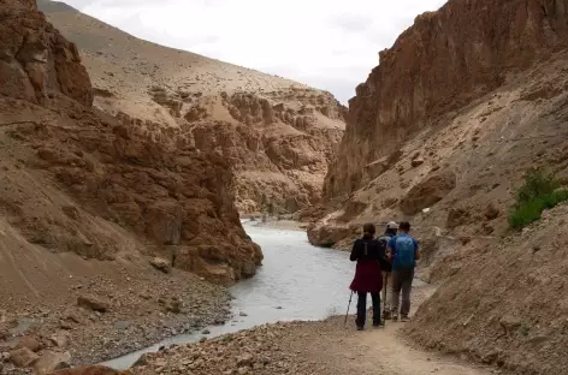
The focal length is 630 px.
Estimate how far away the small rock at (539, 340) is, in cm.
653.9
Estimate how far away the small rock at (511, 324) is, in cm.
706.6
